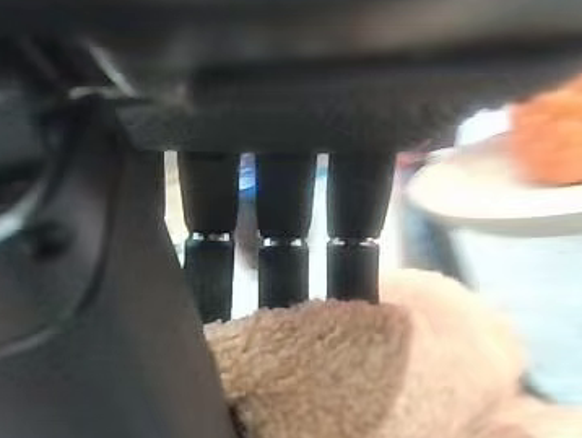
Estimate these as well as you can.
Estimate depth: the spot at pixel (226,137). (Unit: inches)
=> Approximately 2.7 in
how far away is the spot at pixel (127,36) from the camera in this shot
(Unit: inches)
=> Approximately 2.0 in
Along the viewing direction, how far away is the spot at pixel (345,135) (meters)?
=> Approximately 0.074 m
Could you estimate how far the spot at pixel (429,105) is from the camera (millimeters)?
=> Approximately 64 mm
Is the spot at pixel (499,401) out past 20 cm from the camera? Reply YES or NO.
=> NO
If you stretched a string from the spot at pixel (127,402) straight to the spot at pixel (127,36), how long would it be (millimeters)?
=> Approximately 39 mm
